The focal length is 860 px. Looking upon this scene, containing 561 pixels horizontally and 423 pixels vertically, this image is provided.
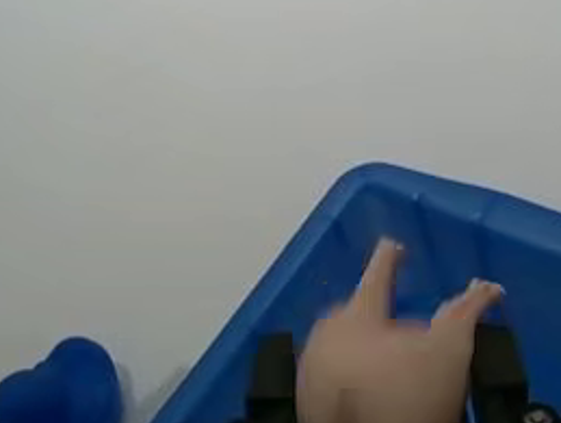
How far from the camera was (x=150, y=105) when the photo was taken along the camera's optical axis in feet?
1.537

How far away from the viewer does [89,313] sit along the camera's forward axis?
1.287ft

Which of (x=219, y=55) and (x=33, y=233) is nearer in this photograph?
(x=33, y=233)

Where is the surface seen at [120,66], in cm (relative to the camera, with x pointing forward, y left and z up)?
(49.8, 9.2, 8.4)

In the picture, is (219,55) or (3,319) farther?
(219,55)

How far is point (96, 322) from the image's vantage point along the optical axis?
0.387m

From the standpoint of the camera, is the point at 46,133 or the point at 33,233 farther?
the point at 46,133

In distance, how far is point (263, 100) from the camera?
442 mm

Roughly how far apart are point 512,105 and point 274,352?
25.9cm

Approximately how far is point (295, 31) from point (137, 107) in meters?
0.096

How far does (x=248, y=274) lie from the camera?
0.377 meters

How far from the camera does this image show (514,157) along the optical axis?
0.369 m

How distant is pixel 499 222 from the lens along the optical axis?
26.0 cm

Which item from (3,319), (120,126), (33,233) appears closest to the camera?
(3,319)

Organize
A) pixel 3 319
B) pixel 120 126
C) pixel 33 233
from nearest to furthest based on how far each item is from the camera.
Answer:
pixel 3 319 < pixel 33 233 < pixel 120 126

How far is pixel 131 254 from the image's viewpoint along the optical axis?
40.5 centimetres

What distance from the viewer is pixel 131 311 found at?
38.5 cm

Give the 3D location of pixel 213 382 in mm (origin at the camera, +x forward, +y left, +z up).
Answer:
(259, 19, -50)

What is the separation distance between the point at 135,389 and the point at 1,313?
0.294 feet

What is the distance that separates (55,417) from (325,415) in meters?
0.195

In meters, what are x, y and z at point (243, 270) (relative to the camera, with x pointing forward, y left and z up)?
(0.379, 0.015, -0.025)

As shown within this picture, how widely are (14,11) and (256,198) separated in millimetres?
259

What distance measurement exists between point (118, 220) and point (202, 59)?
11.1 cm
